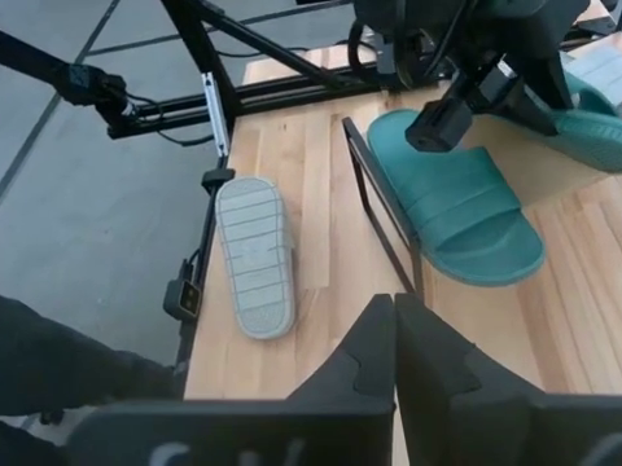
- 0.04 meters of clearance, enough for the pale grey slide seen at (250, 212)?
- no
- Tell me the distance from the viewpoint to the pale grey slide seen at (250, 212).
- 61.4 centimeters
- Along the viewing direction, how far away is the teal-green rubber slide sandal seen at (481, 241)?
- 39.1 centimeters
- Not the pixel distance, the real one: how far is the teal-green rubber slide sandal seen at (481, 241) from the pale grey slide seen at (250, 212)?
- 35.2 centimeters
